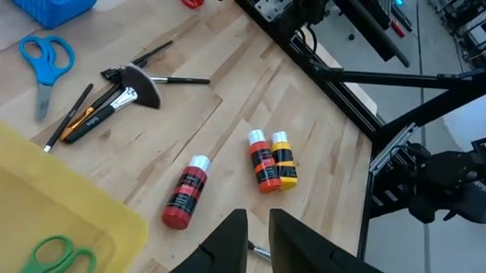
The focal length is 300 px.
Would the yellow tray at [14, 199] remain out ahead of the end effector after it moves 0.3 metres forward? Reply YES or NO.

NO.

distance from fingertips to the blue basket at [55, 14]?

Around 0.387 metres.

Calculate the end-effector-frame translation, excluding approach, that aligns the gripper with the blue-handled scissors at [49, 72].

0.226 metres to the left, 0.043 metres up.

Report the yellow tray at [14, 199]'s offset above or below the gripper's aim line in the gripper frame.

0.068 metres down.

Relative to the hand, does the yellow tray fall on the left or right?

Left.

